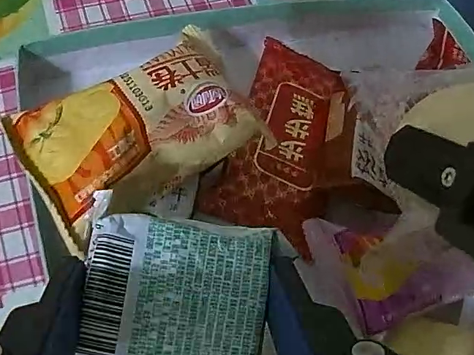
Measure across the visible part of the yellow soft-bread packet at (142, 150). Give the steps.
Actual span ≈ 4.8 cm
Edges: (98, 83), (168, 188)
Span in the image = √((168 − 98)² + (188 − 83)²) = 126 px
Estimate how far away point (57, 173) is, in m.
0.15
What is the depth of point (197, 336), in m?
0.11
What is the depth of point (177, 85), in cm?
16.2
